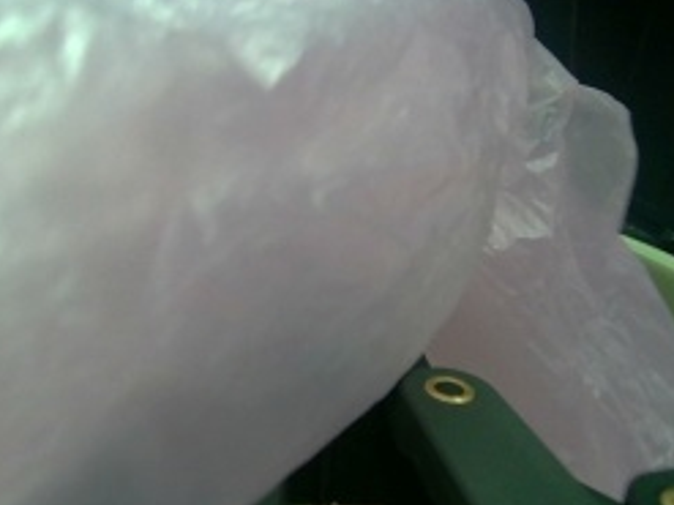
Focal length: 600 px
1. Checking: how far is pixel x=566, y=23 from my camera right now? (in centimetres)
Approximately 145.8 centimetres
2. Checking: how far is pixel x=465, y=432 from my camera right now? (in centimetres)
Approximately 6.8 centimetres
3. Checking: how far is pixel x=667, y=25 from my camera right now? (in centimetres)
Approximately 135.8 centimetres
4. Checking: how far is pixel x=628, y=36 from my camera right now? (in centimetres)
Approximately 140.6 centimetres
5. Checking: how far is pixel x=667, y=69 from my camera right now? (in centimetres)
Approximately 140.1 centimetres
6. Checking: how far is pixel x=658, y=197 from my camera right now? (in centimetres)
Approximately 156.1 centimetres
